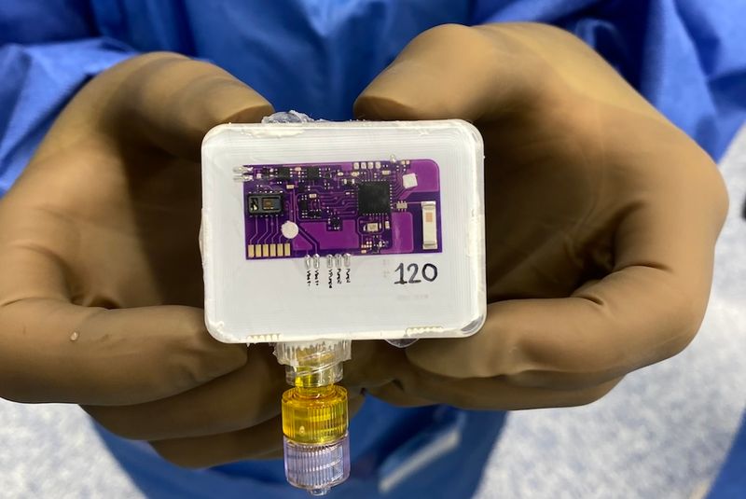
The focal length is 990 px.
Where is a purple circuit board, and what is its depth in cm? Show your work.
Position in the image: (341, 208)
Opposite edges: (244, 212), (438, 206)
Apparent span = √((438 - 244)² + (212 - 206)²) = 194 px
Actual span ≈ 3.9 cm
Depth = focal length × actual span / apparent span = 990 × 3.9 / 194 = 19.9 cm
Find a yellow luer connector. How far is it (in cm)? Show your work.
Position in the image: (314, 413)
Opposite edges: (283, 417), (346, 410)
Apparent span = √((346 - 283)² + (417 - 410)²) = 63 px
Actual span ≈ 1.3 cm
Depth = focal length × actual span / apparent span = 990 × 1.3 / 63 = 20.4 cm
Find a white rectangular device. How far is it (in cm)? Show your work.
Position in the image: (343, 231)
Opposite edges: (200, 234), (483, 226)
Apparent span = √((483 - 200)² + (234 - 226)²) = 283 px
Actual span ≈ 5.6 cm
Depth = focal length × actual span / apparent span = 990 × 5.6 / 283 = 19.6 cm
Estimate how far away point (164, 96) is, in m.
0.225
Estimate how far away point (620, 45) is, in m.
0.279
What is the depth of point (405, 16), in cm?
27.0
